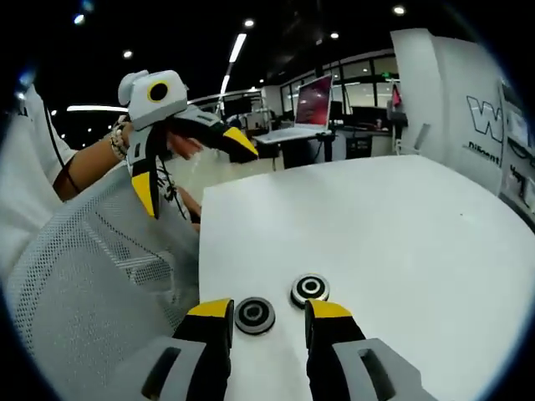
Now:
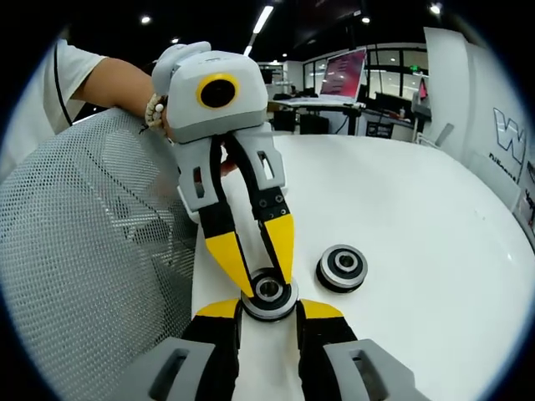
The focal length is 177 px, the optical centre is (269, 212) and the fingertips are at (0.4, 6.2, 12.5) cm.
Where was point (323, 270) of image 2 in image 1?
[294, 295]
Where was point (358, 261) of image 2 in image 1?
[320, 284]
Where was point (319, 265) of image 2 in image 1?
[292, 291]
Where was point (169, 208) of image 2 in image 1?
[167, 249]
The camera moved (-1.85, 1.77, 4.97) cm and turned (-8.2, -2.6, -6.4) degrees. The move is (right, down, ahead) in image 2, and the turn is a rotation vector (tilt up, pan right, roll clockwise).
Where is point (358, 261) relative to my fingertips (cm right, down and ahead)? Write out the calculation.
Match in image 1: (320, 284)
Lens distortion: too large to triangulate
Estimated depth ≈ 13.2 cm
Right of the camera ≈ 7.4 cm
Down from the camera ≈ 4.0 cm
From the fingertips = (right, down, depth) - fingertips = (7.4, 4.0, 13.2) - (0.4, 6.2, 12.5) = (7.0, -2.2, 0.7) cm
Would the fingertips close on that exact spot? no
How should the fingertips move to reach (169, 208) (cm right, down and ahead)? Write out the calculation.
Match in image 1: (167, 249)
Lens distortion: too large to triangulate
Estimated depth ≈ 20.0 cm
Right of the camera ≈ -12.8 cm
Down from the camera ≈ -0.6 cm
From the fingertips = (right, down, depth) - fingertips = (-12.8, -0.6, 20.0) - (0.4, 6.2, 12.5) = (-13.2, -6.8, 7.5) cm
Would the fingertips close on that exact spot? no
